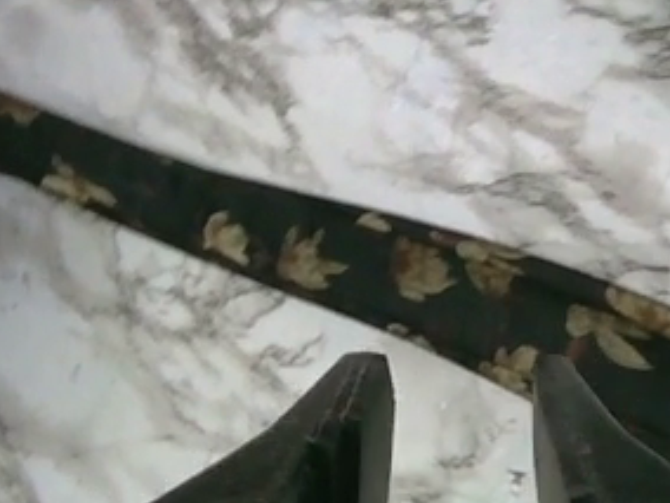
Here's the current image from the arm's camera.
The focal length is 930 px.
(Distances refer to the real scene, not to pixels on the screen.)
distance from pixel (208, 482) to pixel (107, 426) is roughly thirty-five centimetres
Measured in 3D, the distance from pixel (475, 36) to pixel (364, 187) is seven centimetres.
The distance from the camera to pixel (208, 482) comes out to ten centimetres.
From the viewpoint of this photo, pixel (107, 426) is forty-three centimetres away.
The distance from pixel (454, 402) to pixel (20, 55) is twenty-eight centimetres.
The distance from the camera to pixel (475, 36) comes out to thirty-five centimetres.
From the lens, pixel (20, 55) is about forty-eight centimetres away.
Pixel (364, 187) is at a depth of thirty-seven centimetres.
